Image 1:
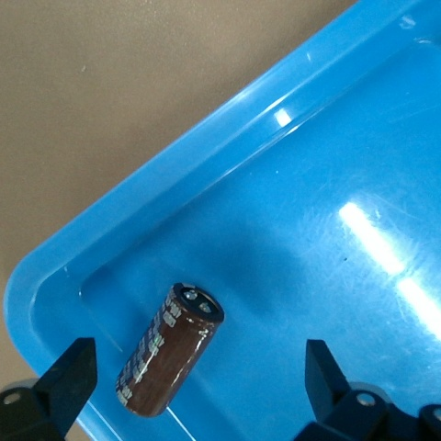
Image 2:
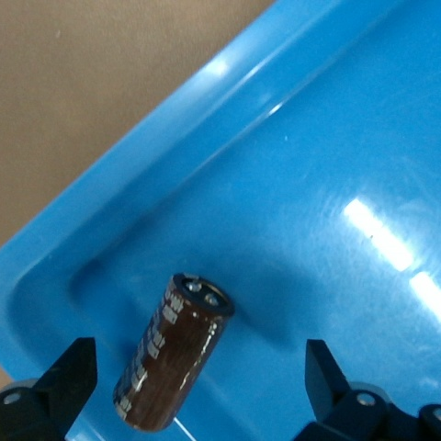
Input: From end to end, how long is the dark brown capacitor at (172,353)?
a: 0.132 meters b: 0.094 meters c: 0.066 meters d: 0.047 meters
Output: c
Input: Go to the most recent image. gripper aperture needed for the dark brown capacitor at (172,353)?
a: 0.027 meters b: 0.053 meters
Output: a
